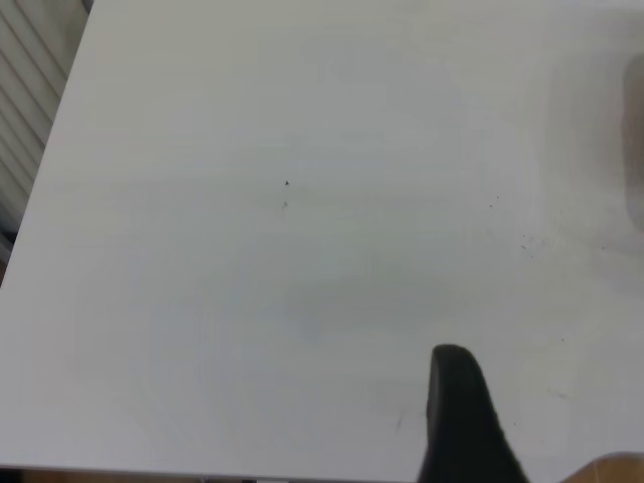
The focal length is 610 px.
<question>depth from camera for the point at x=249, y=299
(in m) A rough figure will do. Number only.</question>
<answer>0.46</answer>
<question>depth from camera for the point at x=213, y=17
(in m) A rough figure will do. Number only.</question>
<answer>0.60</answer>
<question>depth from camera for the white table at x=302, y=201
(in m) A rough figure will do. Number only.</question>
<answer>0.50</answer>
